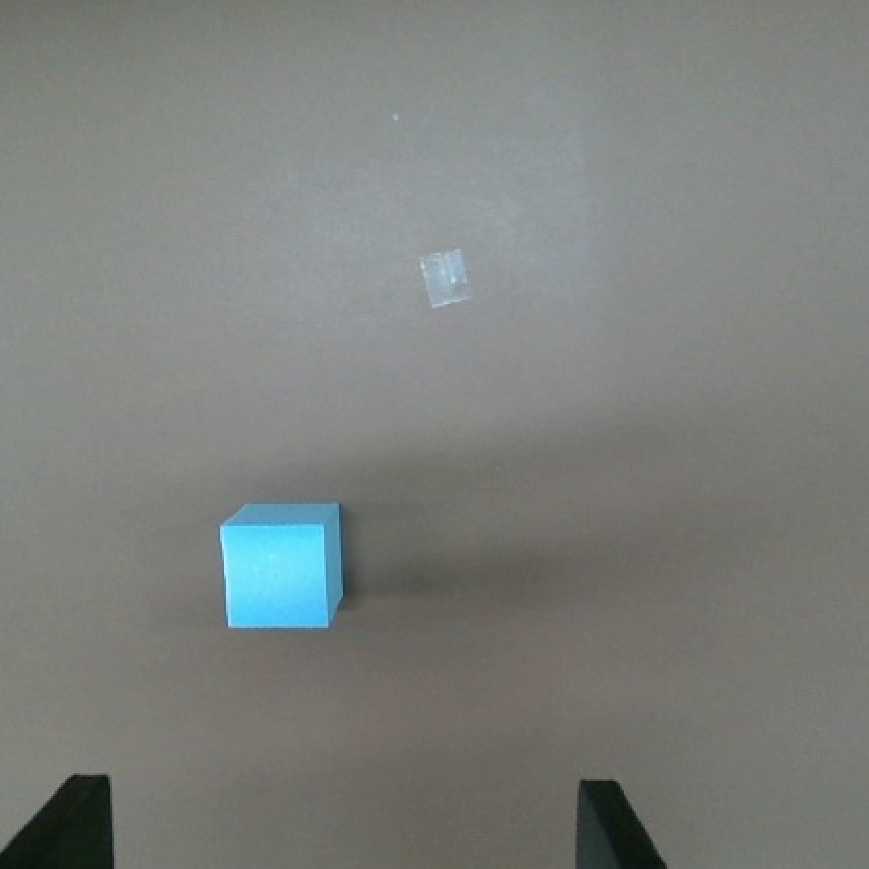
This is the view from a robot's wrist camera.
How far does the camera sit from the blue block (m)? 0.449 meters or so.
Exercise: find the lateral displacement from the fingertips to the blue block. (Unit: m) Best guess: 0.054 meters left.
